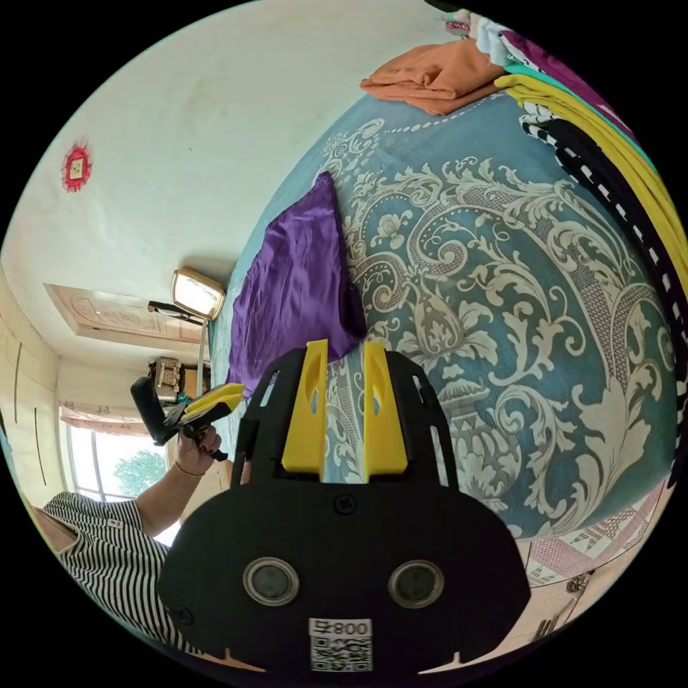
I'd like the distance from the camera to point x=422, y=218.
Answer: It's 19.3 centimeters away.
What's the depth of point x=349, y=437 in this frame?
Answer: Roughly 23.0 centimeters from the viewpoint.
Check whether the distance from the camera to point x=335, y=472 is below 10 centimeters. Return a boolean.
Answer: False
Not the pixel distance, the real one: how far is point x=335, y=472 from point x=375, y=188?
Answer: ~42.1 centimeters
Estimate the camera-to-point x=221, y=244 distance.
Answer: 89.5 centimeters, roughly.
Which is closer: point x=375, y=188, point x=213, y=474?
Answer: Point x=375, y=188, by the look of it.
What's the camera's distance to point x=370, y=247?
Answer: Maybe 25.1 centimeters.
